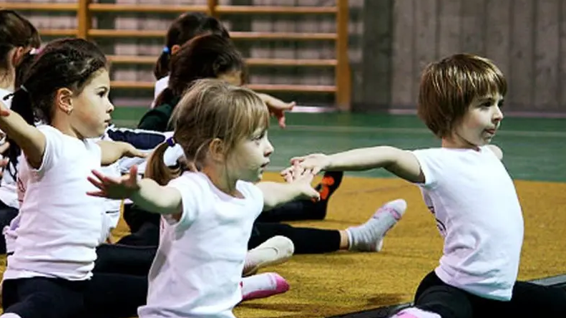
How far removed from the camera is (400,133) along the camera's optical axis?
12.9 meters

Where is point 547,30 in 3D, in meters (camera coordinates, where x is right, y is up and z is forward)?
(1.99, 0.97, 16.12)

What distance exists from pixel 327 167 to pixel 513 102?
41.3 ft

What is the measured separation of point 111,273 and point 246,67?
168 cm

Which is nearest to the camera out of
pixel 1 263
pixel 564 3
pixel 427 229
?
pixel 1 263

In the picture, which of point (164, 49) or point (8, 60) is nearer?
point (8, 60)

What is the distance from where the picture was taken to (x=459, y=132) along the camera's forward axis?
4357 mm

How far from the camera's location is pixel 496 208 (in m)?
4.29

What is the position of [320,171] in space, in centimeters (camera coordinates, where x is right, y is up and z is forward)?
(7, -2, 386)

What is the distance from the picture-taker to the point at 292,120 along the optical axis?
1462 cm

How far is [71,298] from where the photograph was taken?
4.36m

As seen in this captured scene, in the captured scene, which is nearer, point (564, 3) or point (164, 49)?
point (164, 49)

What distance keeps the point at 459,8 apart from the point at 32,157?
486 inches

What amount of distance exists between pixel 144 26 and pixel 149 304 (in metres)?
14.0

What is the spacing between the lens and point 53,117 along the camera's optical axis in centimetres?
446

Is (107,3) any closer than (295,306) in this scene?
No

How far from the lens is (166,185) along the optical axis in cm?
375

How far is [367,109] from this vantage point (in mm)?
16615

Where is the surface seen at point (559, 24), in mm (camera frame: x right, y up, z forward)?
(2070, 1006, 16066)

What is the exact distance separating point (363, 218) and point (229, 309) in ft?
11.6

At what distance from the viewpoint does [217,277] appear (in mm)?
3648

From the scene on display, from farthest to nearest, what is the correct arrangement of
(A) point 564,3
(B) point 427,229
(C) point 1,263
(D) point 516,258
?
(A) point 564,3 → (B) point 427,229 → (C) point 1,263 → (D) point 516,258

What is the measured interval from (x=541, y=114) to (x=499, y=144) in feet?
13.4
